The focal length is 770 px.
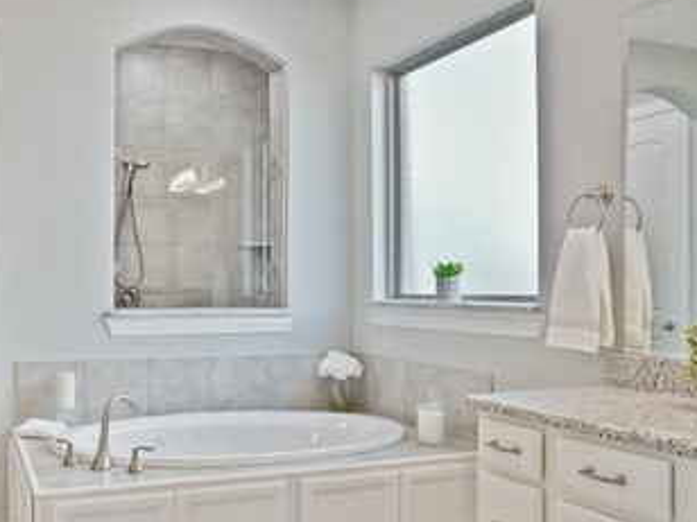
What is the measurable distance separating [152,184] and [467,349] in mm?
1656

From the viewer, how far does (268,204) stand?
3.83 m

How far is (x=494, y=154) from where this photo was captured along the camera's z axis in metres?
3.17

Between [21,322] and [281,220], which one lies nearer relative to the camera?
[21,322]

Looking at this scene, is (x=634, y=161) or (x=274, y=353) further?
(x=274, y=353)

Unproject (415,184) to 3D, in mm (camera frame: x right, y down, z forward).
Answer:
(292, -354, 3656)

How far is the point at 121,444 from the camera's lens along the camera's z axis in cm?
296

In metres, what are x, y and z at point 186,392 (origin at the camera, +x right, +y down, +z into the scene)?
(-0.73, 0.59, 3.39)

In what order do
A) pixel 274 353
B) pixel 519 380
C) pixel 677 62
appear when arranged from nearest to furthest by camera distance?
pixel 677 62, pixel 519 380, pixel 274 353

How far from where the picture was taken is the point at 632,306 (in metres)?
2.31

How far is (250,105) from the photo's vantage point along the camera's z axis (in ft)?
12.6

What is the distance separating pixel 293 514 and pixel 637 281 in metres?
1.26

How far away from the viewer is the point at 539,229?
8.95ft

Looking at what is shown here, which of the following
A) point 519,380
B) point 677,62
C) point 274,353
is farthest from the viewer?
point 274,353

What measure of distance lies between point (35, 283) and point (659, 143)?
2.36 meters

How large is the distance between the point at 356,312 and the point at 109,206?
1.30m

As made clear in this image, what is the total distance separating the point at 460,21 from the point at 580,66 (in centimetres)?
70

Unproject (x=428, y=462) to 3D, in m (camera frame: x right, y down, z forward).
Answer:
(0.27, 0.71, 2.74)

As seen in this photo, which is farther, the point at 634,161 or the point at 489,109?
the point at 489,109

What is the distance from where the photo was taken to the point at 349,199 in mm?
3861

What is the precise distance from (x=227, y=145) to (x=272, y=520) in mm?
2018

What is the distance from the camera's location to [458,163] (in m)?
3.37

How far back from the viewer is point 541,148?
2.72 metres
